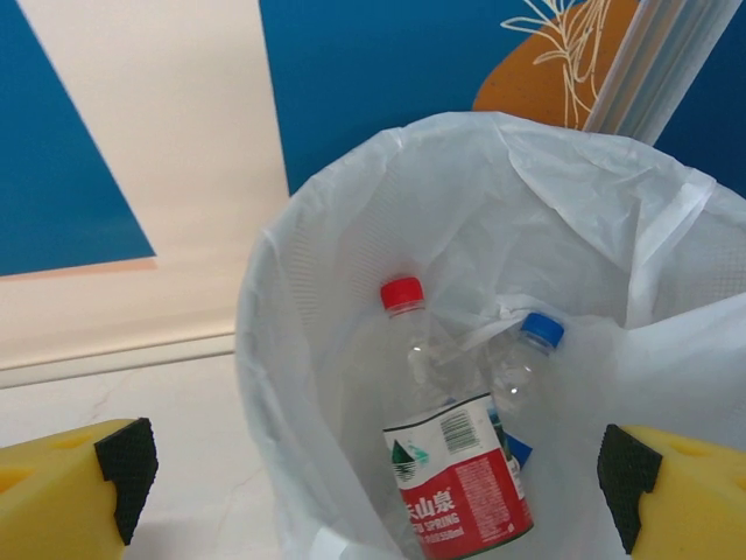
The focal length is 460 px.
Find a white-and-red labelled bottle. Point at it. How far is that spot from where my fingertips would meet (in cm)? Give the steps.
Where the fingertips would meet: at (377, 443), depth ~ 9.4 cm
White-and-red labelled bottle: at (464, 501), depth ~ 29.6 cm
Ahead = object depth - fingertip depth = 29.6 - 9.4 = 20.2 cm
Right of the fingertips ~ 6.0 cm
Down from the fingertips ~ 11.0 cm
Straight-line distance = sqrt(ahead**2 + right**2 + down**2) = sqrt(20.2**2 + 6.0**2 + 11.0**2) = 23.8 cm
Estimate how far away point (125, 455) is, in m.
0.085
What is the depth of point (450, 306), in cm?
36.6
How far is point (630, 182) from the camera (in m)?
0.258
